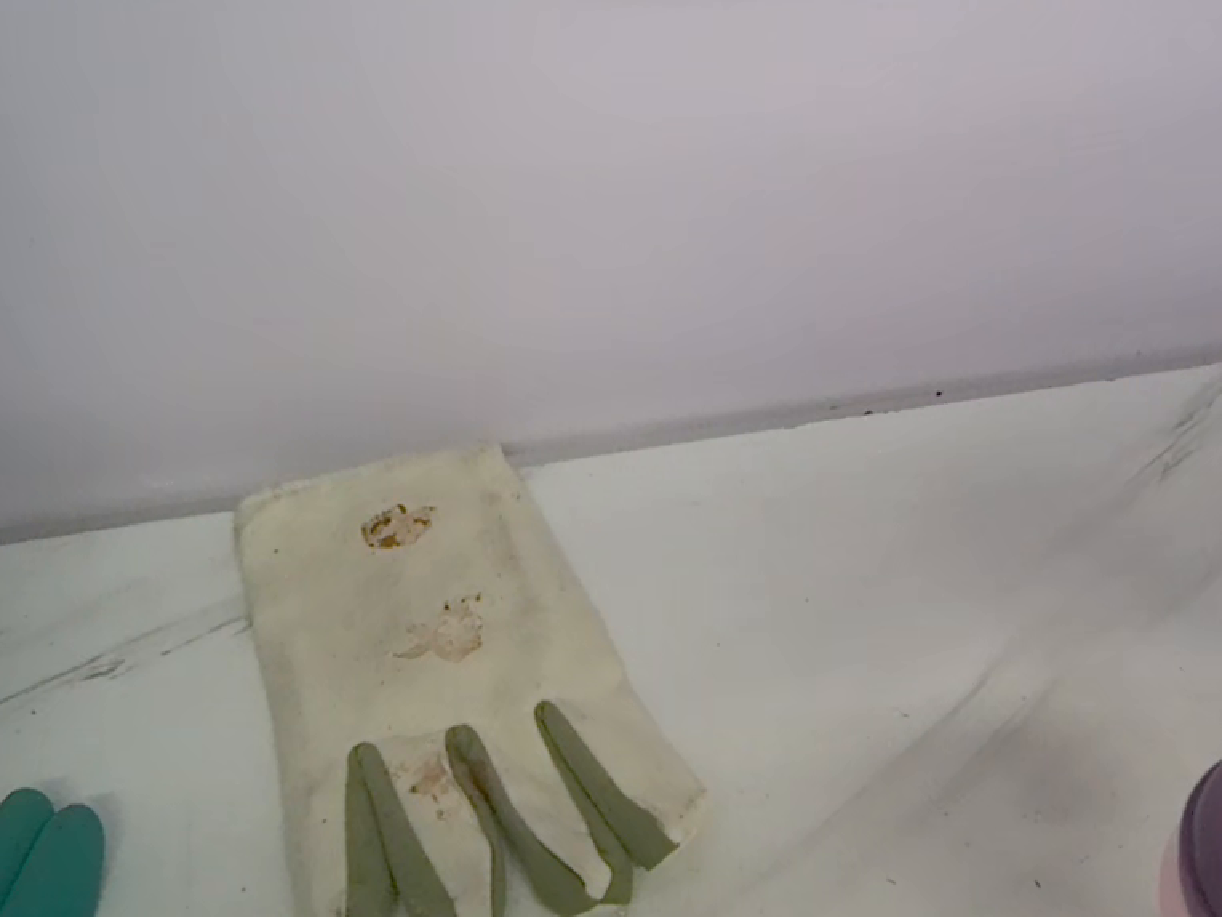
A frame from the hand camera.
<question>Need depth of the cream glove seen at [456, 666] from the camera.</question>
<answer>approximately 17.4 inches</answer>
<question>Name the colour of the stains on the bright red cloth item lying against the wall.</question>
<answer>The cloth item against the wall is cream rather than bright red, and its stains are brownish.</answer>
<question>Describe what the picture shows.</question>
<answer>A stained cream and olive-green fabric item that looks like a work glove lies on a white, marble-patterned surface against a pale wall, with teal finger-like tips at the left edge and part of a purple and pink object at the right.</answer>
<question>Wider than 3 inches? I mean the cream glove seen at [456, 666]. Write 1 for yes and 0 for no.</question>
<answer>1</answer>
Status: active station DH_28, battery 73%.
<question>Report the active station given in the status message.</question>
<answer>The active station is DH_28.</answer>
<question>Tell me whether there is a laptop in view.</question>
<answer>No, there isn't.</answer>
